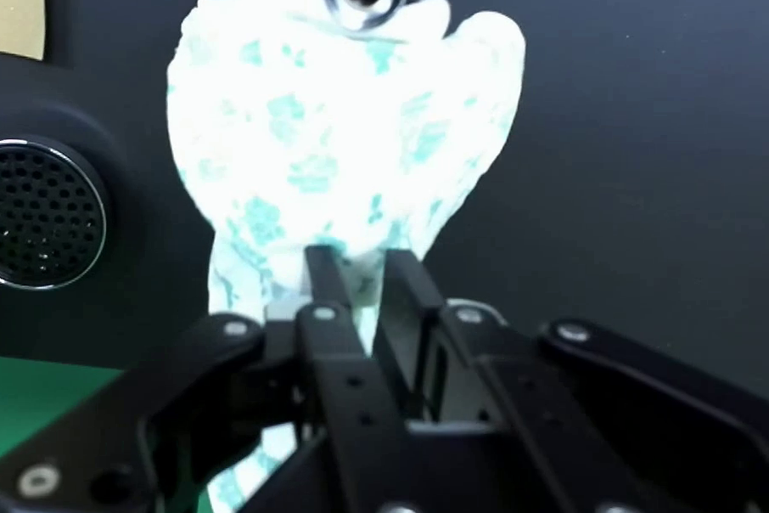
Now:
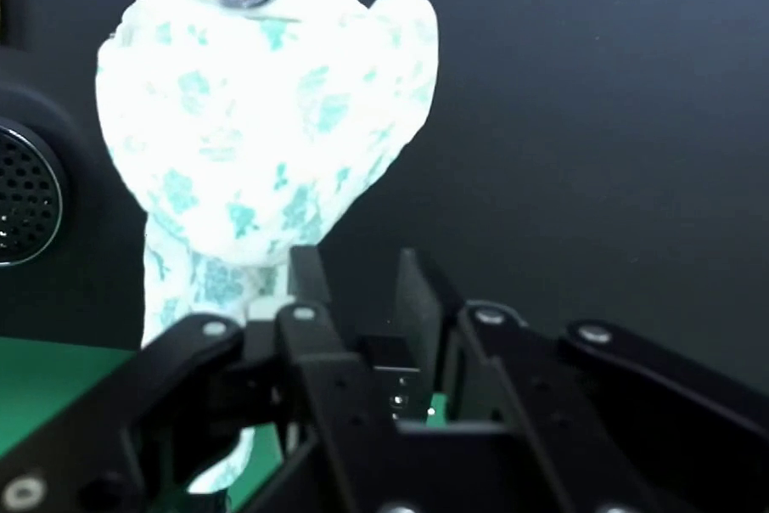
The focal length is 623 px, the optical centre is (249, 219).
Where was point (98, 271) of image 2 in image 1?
[140, 294]
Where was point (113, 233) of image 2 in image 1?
[159, 254]
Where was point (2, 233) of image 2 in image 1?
[42, 256]
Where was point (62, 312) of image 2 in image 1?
[101, 337]
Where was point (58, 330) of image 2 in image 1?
[97, 356]
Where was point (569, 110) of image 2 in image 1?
[639, 125]
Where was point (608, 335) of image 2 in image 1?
on the gripper
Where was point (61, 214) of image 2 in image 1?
[105, 236]
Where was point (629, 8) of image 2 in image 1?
[705, 16]
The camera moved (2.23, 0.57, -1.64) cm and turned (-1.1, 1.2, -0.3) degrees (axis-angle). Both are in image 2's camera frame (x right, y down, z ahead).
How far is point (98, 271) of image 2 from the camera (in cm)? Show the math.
Match in image 1: (140, 294)
Lens distortion: small
Corrected for the turn = (140, 294) rotated by (1.1, -1.2, 0.3) degrees = (126, 282)
Parallax in x = 126 - 98 = 28 px
Pixels from centre = 126 - 249 = -123 px
Depth = (focal length · move right - pixels from centre · move ahead) / parallax = (623 · 2.23 - (-123) · (-1.64)) / 28 = (1389.29 - 201.72) / 28 = 1187.57 / 28 = 42.4 cm
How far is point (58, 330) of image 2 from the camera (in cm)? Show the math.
Match in image 1: (97, 356)
Lens distortion: small
Corrected for the turn = (97, 356) rotated by (1.1, -1.2, 0.3) degrees = (83, 343)
Parallax in x = 83 - 58 = 25 px
Pixels from centre = 83 - 249 = -166 px
Depth = (focal length · move right - pixels from centre · move ahead) / parallax = (623 · 2.23 - (-166) · (-1.64)) / 25 = (1389.29 - 272.24) / 25 = 1117.05 / 25 = 44.7 cm
